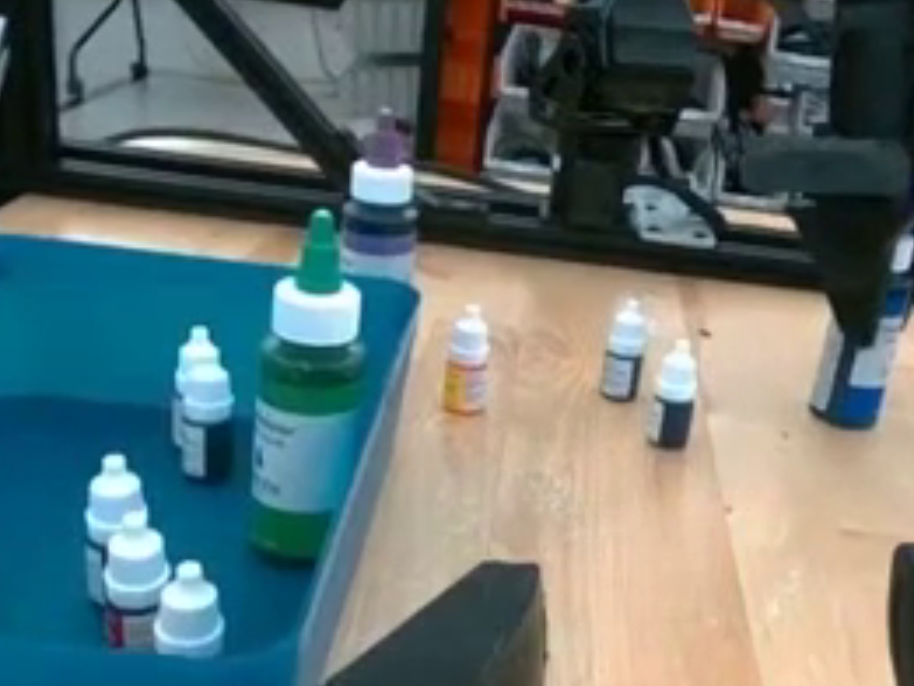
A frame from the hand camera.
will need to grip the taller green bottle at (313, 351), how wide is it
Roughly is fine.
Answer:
3cm
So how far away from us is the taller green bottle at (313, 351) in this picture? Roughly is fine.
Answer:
Close to 34cm.
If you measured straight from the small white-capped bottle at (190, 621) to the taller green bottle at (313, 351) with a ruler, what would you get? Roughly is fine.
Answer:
It comes to 9cm.
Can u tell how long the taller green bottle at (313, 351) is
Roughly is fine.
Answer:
It measures roughly 11cm.
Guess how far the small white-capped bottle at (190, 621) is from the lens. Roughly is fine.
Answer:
Around 29cm.
